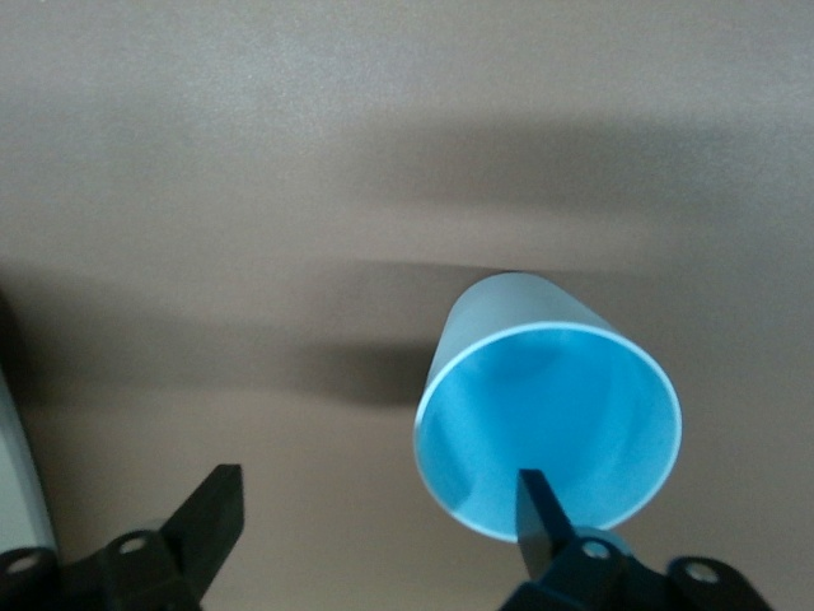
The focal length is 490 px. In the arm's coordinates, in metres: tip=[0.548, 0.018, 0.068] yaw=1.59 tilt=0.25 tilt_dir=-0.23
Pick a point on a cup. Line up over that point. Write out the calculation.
Cup: at (536, 387)
Where the gripper would land: (398, 391)
Error right in the picture ≈ 0.063 m
Error up in the picture ≈ 0.007 m
Picture right, in the arm's axes = (cos(yaw), sin(yaw)) = (cos(1.59), sin(1.59)) = (-0.019, 1.000)
Picture up, in the arm's axes = (-sin(yaw), cos(yaw)) = (-1.000, -0.019)
Move = error right · picture right + error up · picture up = 0.063 · (-0.019, 1.000) + 0.007 · (-1.000, -0.019) = (-0.008, 0.063) m
Goal = tip + move = (0.548, 0.018) + (-0.008, 0.063) = (0.540, 0.081) m
Length of the move = √((-0.008)² + 0.063²) = 0.064 m
Lined up to begin with (within 0.02 m)? 0.064 ≥ 0.02, so no
